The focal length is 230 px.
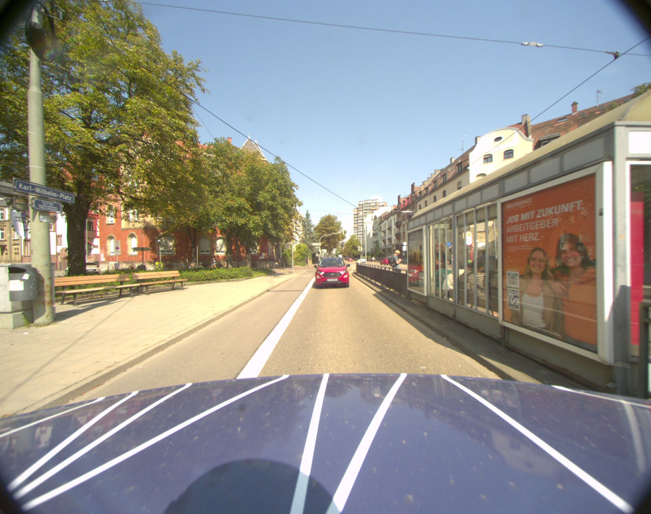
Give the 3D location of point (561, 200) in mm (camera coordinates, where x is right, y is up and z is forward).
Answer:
(2519, 629, 2456)

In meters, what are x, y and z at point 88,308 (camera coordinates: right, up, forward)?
(-7.34, -1.51, 7.04)

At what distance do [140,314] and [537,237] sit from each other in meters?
8.93

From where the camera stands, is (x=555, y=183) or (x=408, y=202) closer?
(x=555, y=183)

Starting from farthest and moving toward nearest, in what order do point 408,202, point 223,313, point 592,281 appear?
point 408,202 > point 223,313 > point 592,281

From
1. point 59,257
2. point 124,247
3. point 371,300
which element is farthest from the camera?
point 59,257

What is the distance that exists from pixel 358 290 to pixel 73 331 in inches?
381

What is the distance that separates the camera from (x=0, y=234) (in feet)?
132

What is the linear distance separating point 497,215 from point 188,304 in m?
9.01

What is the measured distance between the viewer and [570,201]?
2382 millimetres

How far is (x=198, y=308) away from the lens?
7.55 m

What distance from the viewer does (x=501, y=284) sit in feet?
10.8

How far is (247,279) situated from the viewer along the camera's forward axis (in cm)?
1560

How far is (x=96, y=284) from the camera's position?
7625 millimetres

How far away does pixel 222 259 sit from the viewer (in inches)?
1279

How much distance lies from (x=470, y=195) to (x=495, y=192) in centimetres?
104

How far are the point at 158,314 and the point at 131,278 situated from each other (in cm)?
521

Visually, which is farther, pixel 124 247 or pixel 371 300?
pixel 124 247

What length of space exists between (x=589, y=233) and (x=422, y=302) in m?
4.36

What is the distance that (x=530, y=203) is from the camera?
2766 millimetres

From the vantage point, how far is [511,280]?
3.11 m

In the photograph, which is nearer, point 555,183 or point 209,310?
point 555,183

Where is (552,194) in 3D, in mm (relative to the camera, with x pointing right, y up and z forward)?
(2483, 718, 2517)
